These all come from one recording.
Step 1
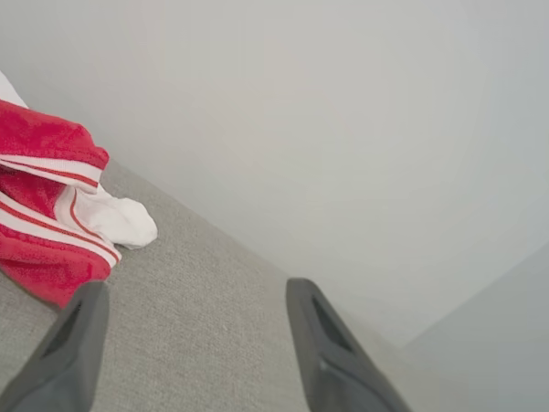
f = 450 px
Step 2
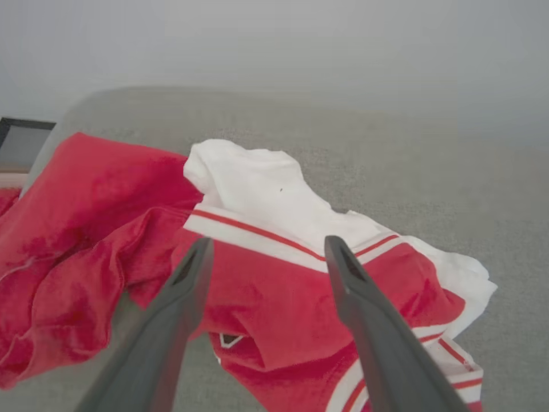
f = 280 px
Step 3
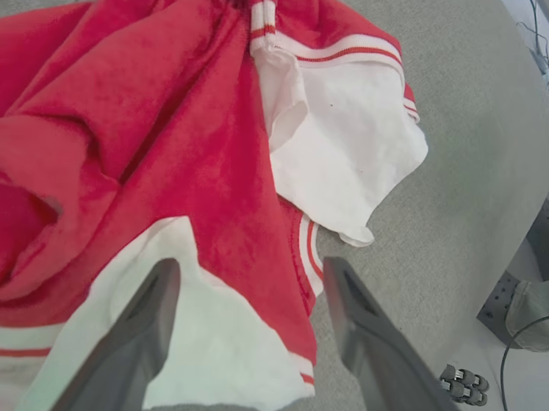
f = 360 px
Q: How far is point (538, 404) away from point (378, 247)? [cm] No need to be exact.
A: Close to 93 centimeters.
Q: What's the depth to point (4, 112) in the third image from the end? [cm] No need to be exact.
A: I'd estimate 23 centimeters.
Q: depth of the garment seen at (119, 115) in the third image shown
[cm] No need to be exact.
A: Close to 14 centimeters.
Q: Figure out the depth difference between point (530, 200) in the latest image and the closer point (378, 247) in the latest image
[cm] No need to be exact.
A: Depth difference is 15 centimeters.
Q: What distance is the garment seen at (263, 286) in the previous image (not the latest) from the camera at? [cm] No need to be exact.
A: Around 15 centimeters.
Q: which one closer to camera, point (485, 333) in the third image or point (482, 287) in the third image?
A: It's point (482, 287) in the third image.
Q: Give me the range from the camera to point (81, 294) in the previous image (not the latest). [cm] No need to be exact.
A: I'd say 17 centimeters.
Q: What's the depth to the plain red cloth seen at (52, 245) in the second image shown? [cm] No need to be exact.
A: Depth: 18 centimeters.
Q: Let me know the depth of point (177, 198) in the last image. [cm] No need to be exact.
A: It's roughly 17 centimeters from the lens.
